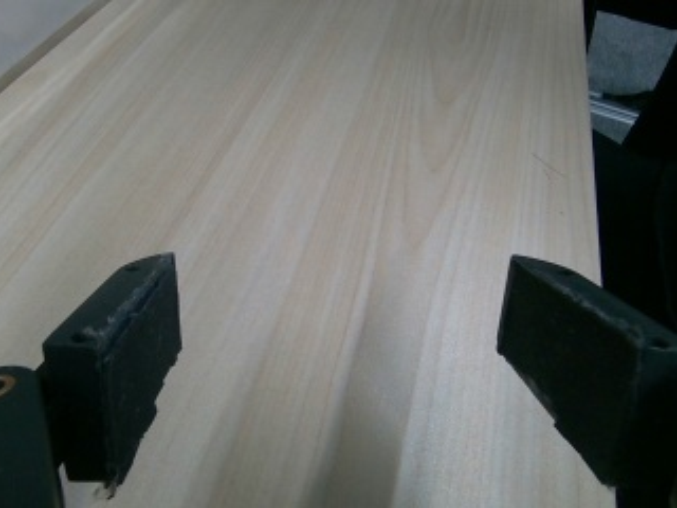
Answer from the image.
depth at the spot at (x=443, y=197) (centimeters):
18.4
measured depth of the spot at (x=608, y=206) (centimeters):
29.7
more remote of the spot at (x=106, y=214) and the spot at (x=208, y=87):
spot at (x=208, y=87)
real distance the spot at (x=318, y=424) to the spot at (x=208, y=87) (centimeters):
14.5
